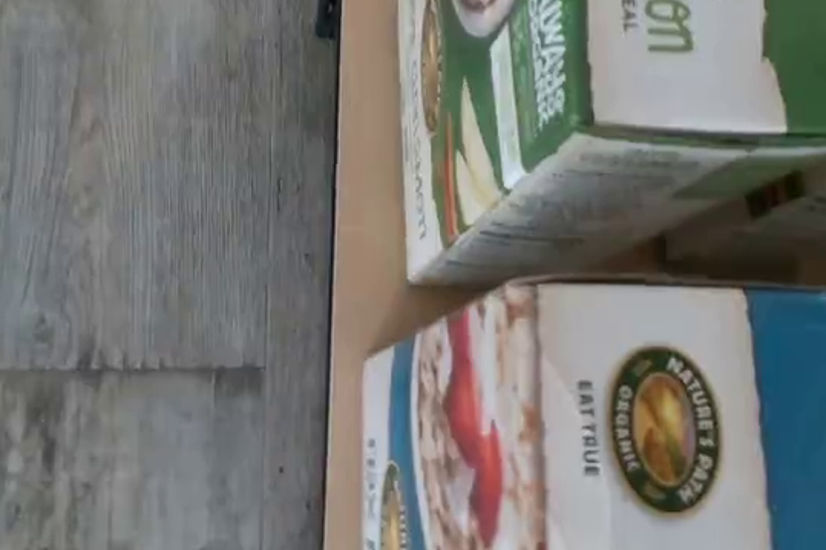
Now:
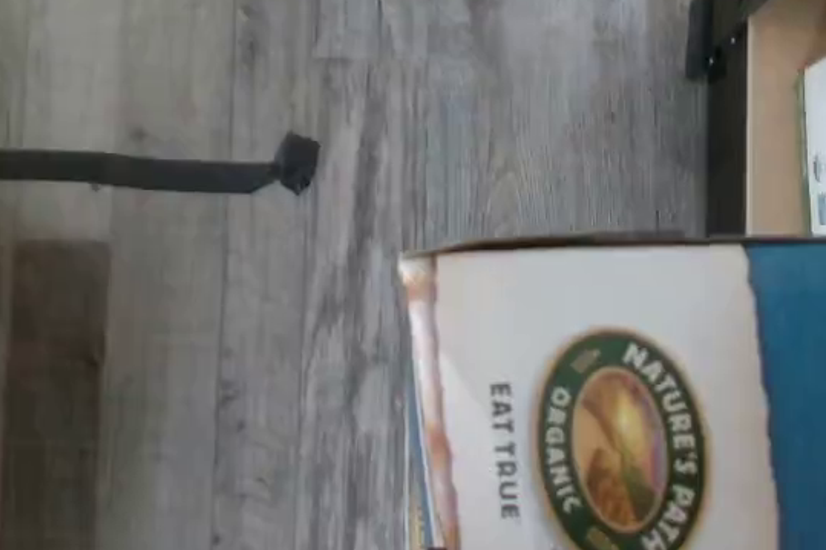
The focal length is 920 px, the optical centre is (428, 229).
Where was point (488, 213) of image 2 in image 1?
[65, 183]
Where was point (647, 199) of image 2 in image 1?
[267, 170]
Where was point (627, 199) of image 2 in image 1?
[243, 169]
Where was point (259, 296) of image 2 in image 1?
out of view
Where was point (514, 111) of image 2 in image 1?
[108, 64]
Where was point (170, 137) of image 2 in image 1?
out of view
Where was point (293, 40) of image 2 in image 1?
out of view
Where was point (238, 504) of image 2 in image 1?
out of view
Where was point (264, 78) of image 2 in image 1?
out of view
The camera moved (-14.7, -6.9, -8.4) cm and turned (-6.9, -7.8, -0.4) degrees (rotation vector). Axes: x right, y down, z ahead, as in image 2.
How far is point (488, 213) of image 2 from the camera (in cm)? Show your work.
Same point in image 1: (65, 183)
Lens distortion: small
Without the rotation = (65, 183) rotated by (6.9, 7.8, 0.4) degrees = (200, 73)
Parallax in x = 200 − 488 = -288 px
Pixels from centre = 200 − 428 = -228 px
Depth = (focal length × move right − pixels from centre × move ahead) / parallax = (920 × (-14.7) − (-228) × (-8.4)) / (-288) = (-13524 − 1915.2) / (-288) = -15439.2 / (-288) = 53.6 cm
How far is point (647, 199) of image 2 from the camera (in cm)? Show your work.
Same point in image 1: (267, 170)
Lens distortion: small
Without the rotation = (267, 170) rotated by (6.9, 7.8, 0.4) degrees = (393, 58)
Parallax in x = 393 − 647 = -254 px
Pixels from centre = 393 − 428 = -35 px
Depth = (focal length × move right − pixels from centre × move ahead) / parallax = (920 × (-14.7) − (-35) × (-8.4)) / (-254) = (-13524 − 294) / (-254) = -13818 / (-254) = 54.4 cm
